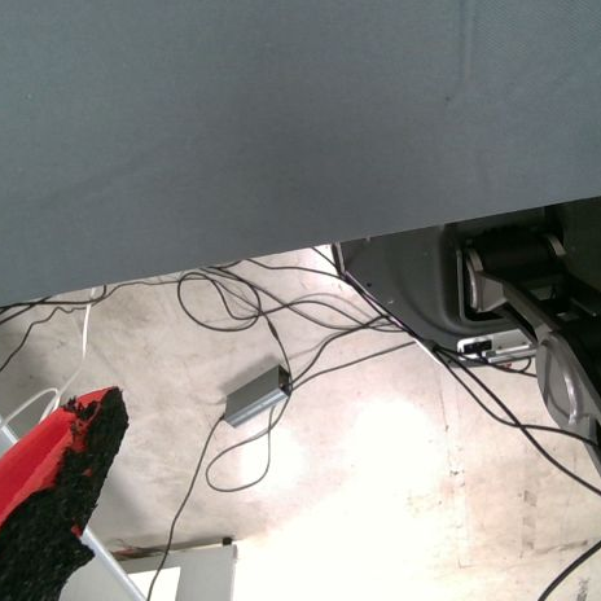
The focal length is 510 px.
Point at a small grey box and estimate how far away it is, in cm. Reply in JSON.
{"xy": [266, 390], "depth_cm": 155.3}
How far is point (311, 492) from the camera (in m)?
1.943
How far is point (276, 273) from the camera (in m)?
1.394
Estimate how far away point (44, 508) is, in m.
0.070
